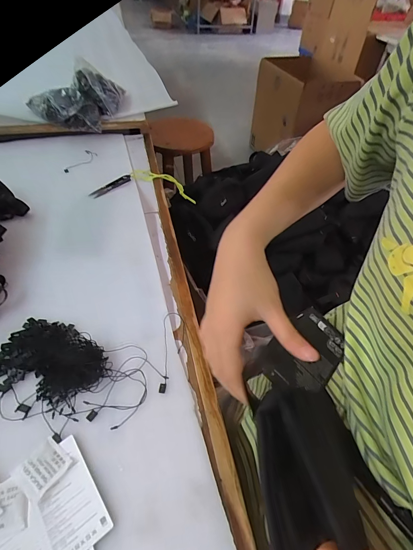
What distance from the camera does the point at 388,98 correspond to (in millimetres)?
235

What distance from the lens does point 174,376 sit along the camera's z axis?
0.351m

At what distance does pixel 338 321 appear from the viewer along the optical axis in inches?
13.41

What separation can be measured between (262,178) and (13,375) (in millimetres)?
763

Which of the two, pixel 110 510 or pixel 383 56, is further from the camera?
pixel 383 56

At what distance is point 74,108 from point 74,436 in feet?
2.127

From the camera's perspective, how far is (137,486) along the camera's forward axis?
28.0 centimetres

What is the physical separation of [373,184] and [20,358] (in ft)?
1.400

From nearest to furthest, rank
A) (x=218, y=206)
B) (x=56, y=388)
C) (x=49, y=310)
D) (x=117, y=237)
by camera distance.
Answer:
(x=56, y=388), (x=49, y=310), (x=117, y=237), (x=218, y=206)

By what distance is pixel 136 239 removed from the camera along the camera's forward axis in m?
0.512

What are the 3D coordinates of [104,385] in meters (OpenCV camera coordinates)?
(-0.110, 0.119, 0.337)

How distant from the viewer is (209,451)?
0.306 meters

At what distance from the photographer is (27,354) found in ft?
1.168

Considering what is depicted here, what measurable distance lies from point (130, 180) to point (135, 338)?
37.0 centimetres

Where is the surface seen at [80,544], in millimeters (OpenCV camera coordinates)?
(-101, 217, 251)

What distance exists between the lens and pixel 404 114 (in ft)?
0.748

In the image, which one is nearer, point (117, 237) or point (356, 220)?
point (117, 237)

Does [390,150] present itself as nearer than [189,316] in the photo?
Yes

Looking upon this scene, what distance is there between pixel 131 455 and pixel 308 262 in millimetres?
609

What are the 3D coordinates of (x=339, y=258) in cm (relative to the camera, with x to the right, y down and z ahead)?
(35.9, -4.5, 84.7)

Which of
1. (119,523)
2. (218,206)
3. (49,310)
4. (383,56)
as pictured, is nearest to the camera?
(119,523)

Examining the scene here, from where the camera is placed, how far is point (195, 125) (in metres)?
1.161

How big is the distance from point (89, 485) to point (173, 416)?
3.63 inches
